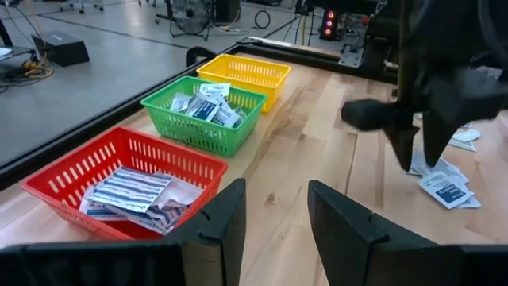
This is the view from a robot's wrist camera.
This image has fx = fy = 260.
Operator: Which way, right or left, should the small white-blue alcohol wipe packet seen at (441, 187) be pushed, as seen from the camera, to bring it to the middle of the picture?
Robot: Left
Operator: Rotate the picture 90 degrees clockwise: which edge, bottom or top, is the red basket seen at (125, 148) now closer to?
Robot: Top
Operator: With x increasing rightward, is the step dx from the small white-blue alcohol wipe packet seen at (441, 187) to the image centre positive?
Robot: No
